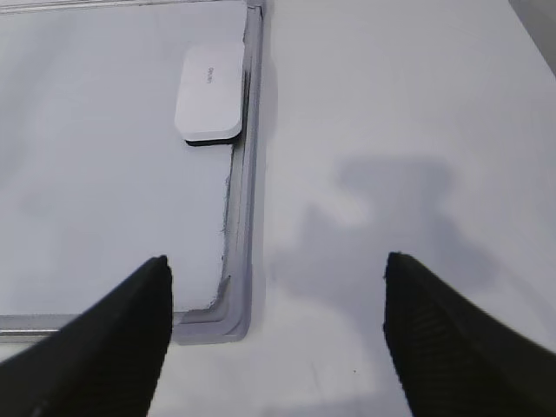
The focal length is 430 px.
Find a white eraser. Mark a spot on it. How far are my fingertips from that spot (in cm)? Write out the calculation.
Where the fingertips would meet: at (275, 282), depth: about 12.1 cm
White eraser: at (209, 112), depth: about 39.2 cm
Ahead = object depth - fingertip depth = 39.2 - 12.1 = 27.1 cm
Right of the fingertips: about -6.3 cm
Down from the fingertips: about -9.9 cm
Distance = sqrt(ahead^2 + right^2 + down^2) = sqrt(27.1^2 + (-6.3)^2 + (-9.9)^2) = 29.5 cm
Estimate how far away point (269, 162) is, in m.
0.403
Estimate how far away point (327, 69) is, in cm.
47.3
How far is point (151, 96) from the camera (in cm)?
45.6
